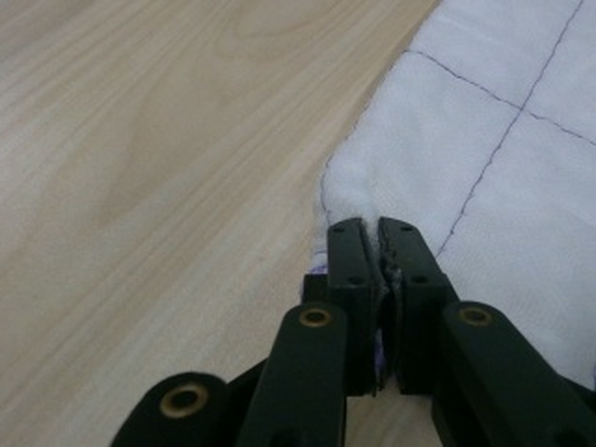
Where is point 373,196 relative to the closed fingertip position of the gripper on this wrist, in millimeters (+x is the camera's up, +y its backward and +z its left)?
(15, -1, -1)

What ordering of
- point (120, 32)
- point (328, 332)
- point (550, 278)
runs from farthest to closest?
point (120, 32) → point (550, 278) → point (328, 332)

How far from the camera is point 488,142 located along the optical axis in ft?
0.42

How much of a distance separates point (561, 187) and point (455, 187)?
0.03m

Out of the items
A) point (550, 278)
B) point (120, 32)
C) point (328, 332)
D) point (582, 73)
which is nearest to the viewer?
point (328, 332)

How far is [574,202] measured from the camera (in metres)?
0.11

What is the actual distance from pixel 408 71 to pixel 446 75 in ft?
0.05

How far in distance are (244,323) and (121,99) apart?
94 mm

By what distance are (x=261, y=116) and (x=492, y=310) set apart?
10.3cm

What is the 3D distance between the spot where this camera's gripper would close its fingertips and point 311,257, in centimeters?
1.7

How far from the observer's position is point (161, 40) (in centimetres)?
16.2

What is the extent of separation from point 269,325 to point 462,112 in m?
0.10

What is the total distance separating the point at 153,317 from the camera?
0.379 ft

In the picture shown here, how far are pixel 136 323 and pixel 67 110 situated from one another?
0.273ft

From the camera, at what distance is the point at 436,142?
5.04 inches

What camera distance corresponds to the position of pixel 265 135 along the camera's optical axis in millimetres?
140

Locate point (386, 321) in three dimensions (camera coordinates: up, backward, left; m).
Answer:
(-0.020, -0.082, -0.018)

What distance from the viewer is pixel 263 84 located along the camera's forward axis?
149mm

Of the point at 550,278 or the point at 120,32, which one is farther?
the point at 120,32

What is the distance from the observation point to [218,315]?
0.376ft

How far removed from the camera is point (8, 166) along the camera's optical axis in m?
0.14

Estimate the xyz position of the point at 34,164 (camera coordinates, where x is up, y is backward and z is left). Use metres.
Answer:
(0.019, -0.140, 0.085)

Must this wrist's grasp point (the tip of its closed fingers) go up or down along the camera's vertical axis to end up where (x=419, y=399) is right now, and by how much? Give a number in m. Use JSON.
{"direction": "down", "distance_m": 0.036}

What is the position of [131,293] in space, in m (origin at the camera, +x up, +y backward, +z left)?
(-0.020, -0.119, 0.047)

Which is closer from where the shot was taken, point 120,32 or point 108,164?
point 108,164

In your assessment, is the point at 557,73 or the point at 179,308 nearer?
the point at 179,308

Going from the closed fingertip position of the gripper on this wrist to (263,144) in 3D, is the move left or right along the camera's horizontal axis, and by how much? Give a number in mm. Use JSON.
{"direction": "left", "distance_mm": 32}
